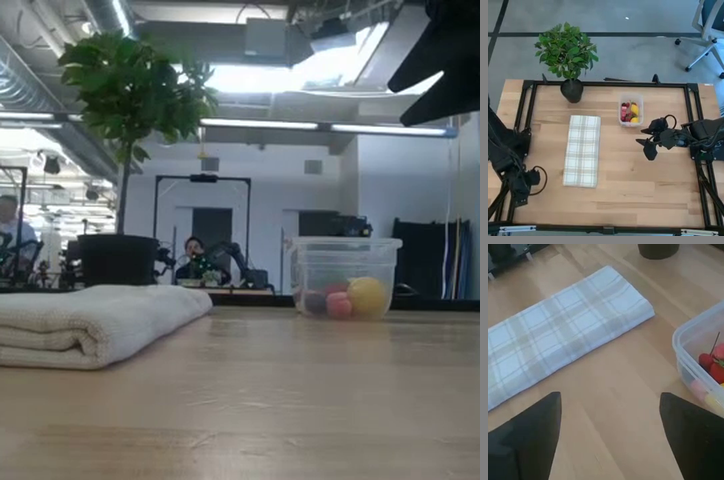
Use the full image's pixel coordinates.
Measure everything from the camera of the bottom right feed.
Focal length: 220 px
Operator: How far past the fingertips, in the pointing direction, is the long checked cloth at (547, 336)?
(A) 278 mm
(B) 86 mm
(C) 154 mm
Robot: A
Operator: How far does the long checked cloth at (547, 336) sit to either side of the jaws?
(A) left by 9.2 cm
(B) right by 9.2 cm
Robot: A
